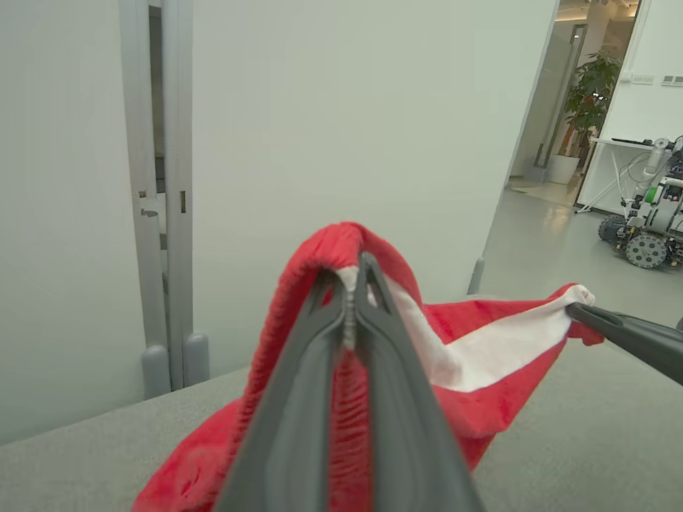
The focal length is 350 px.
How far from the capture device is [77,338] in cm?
51.0

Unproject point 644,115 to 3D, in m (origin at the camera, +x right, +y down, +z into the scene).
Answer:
(2.325, -1.075, 2.534)

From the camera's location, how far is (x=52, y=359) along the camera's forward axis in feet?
1.634

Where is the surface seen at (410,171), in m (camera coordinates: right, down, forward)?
(0.162, -0.196, 0.789)

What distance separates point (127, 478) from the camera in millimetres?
255

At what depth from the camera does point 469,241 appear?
3.406 feet

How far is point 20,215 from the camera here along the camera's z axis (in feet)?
1.361

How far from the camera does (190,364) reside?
25.64 inches

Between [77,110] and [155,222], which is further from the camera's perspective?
[155,222]

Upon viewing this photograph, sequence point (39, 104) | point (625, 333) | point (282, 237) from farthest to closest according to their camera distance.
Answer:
point (282, 237) > point (39, 104) > point (625, 333)

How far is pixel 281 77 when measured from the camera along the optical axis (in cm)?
53.8

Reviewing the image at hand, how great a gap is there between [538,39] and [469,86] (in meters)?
0.271

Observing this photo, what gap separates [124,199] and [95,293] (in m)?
0.148

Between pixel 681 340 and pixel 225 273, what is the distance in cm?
58.4

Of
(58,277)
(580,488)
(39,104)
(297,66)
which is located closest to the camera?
(580,488)

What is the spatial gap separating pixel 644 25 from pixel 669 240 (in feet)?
5.635

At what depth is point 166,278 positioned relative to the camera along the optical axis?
56.5 centimetres

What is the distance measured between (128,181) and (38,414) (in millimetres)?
389

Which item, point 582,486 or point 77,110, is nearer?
point 582,486

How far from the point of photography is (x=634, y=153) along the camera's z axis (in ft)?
8.567

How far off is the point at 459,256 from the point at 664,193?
192.8 cm

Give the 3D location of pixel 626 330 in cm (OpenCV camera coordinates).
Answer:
(18.5, 4.8, 22.1)
